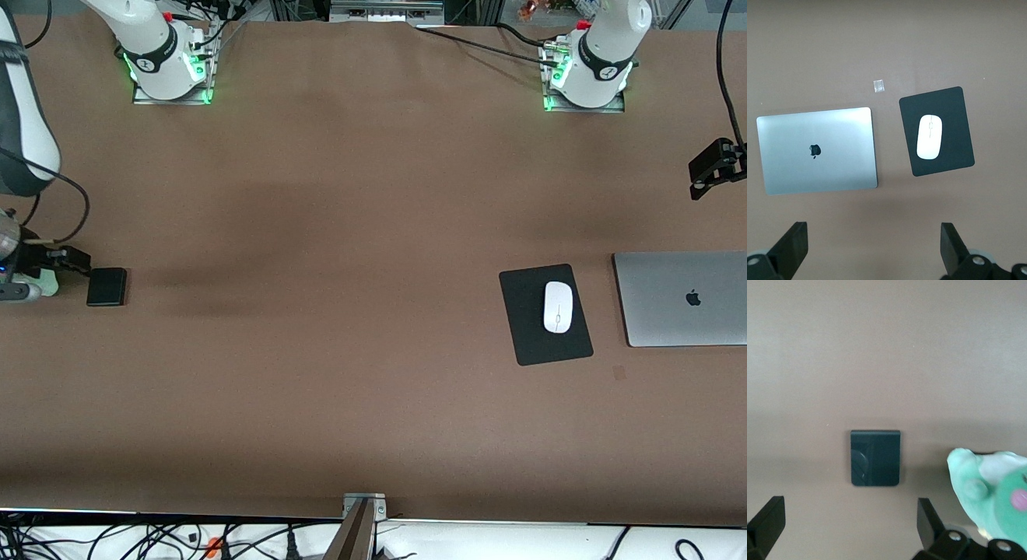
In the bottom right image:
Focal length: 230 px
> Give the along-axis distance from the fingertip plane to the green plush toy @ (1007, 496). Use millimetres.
40 mm
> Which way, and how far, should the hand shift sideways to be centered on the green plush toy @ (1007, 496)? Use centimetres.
Right 14.0 cm
